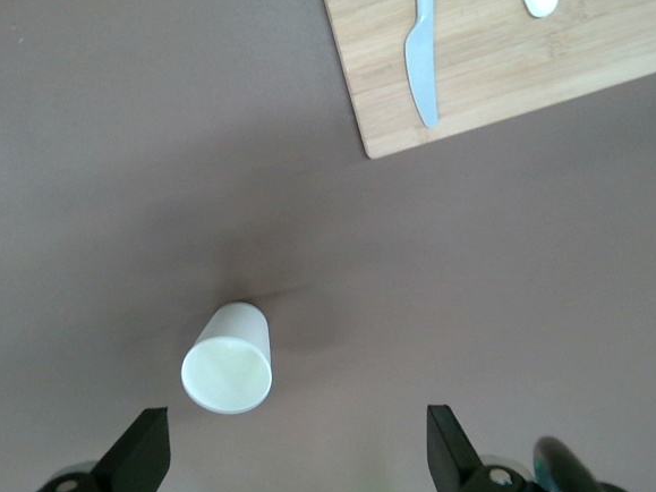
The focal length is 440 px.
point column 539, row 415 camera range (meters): 0.503
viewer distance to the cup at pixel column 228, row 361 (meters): 0.395
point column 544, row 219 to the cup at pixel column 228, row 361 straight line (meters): 0.324
